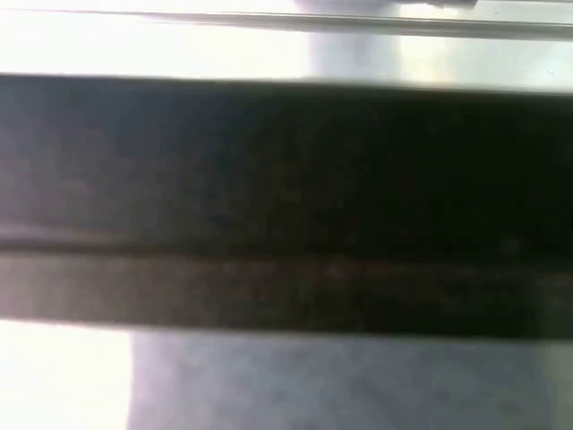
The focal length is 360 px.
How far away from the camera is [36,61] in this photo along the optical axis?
199 millimetres

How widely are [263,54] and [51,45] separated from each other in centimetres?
12.1

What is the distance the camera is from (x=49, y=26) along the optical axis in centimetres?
20.0

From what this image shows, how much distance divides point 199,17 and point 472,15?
15.5 cm

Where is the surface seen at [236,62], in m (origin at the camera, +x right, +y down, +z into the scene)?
(-0.028, -0.089, 0.199)

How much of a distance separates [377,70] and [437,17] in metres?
0.05

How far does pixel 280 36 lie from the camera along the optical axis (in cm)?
20.0

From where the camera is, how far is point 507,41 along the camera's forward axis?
0.20 metres

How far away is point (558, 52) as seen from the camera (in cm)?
19.7

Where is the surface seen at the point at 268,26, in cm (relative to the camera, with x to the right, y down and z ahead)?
(-1.0, -11.0, 20.0)

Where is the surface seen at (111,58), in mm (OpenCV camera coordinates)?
(-99, -91, 199)

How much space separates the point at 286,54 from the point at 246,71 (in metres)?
0.03

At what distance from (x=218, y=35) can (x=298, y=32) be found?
0.05 m

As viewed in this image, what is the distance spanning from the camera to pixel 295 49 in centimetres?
20.0

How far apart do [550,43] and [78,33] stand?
26.8 centimetres

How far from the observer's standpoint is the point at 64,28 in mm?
200

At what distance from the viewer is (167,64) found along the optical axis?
199mm

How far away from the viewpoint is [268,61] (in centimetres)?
19.9
